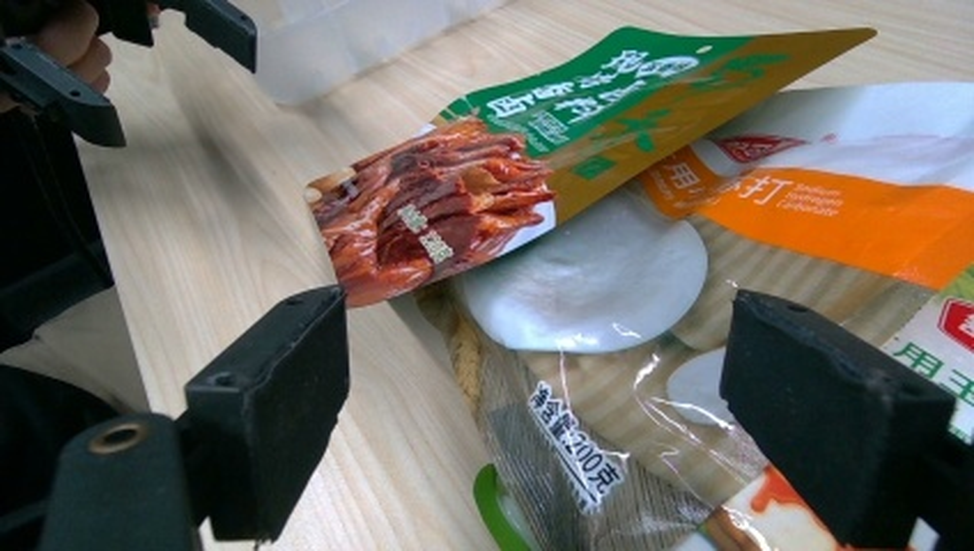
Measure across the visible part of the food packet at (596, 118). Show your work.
Actual size ≈ 22.5 cm
Endpoints: (329, 252), (761, 36)
Size in the image = √((761 − 329)² + (252 − 36)²) = 483 px
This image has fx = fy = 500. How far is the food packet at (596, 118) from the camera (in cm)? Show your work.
Depth = focal length × actual size ÷ size in the image = 500 × 22.5 ÷ 483 = 23.3 cm
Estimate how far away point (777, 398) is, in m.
0.080
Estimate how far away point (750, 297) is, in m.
0.088
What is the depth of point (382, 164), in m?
0.255
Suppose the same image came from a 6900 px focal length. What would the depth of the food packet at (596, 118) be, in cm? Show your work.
Depth = focal length × actual size ÷ size in the image = 6900 × 22.5 ÷ 483 = 321.4 cm
